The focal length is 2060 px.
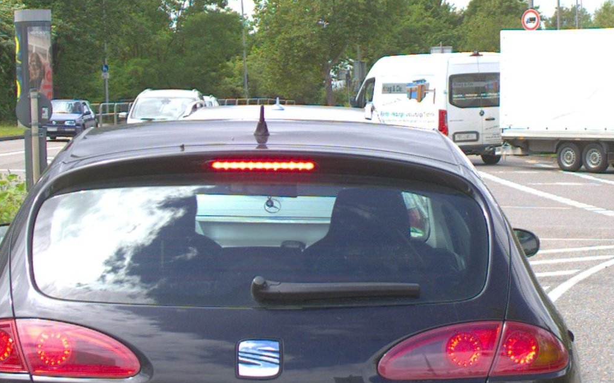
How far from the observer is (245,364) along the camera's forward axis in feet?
15.6

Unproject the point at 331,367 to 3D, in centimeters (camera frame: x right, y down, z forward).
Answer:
(6, 42, 497)

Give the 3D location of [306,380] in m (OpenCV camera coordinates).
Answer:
(0.00, 0.43, 4.78)

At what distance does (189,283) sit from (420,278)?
2.16ft

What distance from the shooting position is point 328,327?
489 cm

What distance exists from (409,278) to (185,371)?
2.91 ft

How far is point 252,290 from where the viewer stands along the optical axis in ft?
17.7

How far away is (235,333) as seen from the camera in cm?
488

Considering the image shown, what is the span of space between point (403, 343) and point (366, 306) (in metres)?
0.28

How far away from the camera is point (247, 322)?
499 cm

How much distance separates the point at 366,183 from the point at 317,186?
0.78 feet

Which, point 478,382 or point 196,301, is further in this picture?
point 196,301

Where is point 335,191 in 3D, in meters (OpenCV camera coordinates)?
(0.07, 0.00, 5.00)

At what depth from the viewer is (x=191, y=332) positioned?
4932 mm

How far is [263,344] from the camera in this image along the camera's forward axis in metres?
4.85

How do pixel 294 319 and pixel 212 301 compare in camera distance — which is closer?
pixel 294 319

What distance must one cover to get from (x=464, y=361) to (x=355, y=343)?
28cm

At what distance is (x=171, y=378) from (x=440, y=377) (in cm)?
64

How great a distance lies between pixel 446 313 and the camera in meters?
4.97

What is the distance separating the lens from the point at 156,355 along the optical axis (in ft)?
16.0

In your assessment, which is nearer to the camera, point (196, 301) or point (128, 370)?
point (128, 370)
